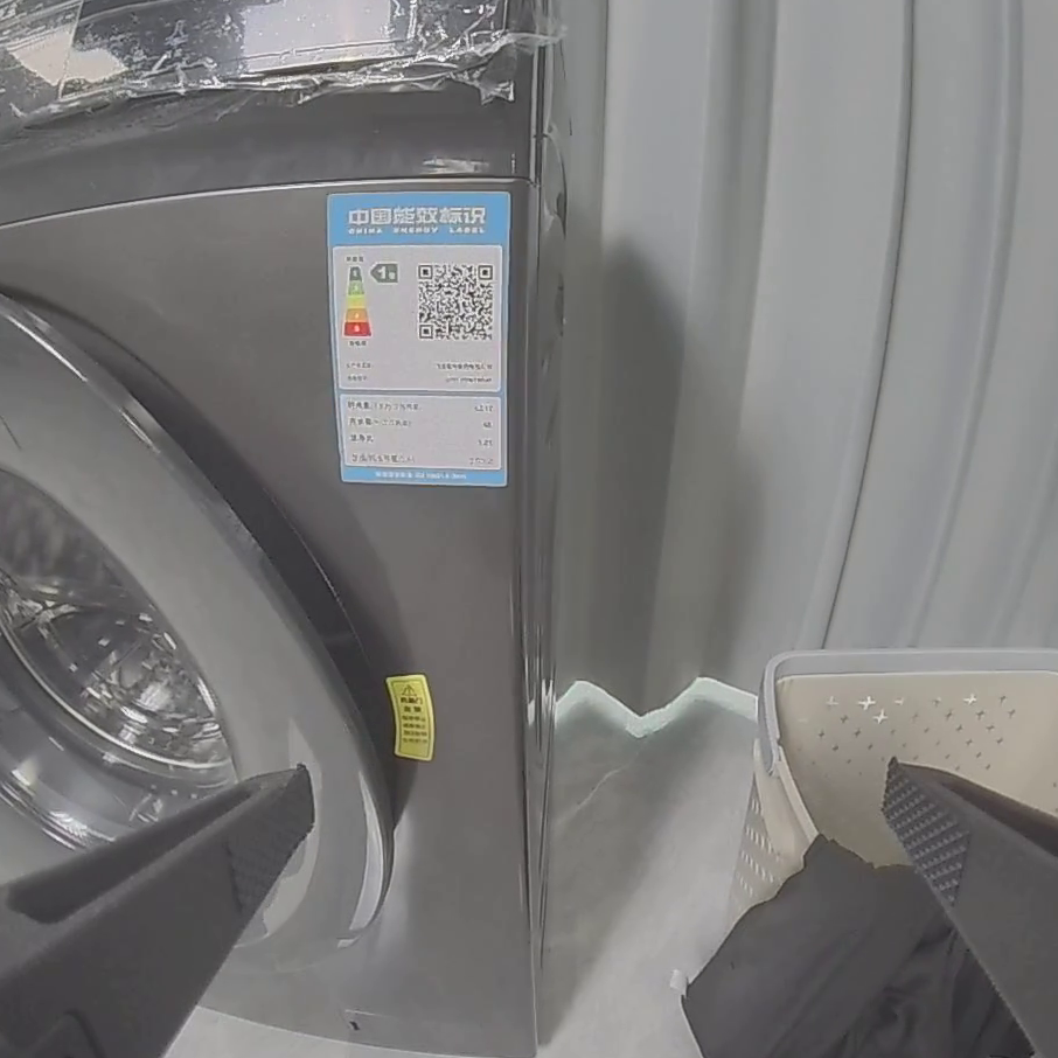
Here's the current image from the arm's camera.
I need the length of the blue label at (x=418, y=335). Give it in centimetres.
11.0 centimetres
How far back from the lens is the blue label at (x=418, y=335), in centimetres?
21.7 centimetres
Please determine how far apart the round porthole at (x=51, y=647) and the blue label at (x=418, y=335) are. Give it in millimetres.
450 millimetres
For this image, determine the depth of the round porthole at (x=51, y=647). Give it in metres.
0.383 metres
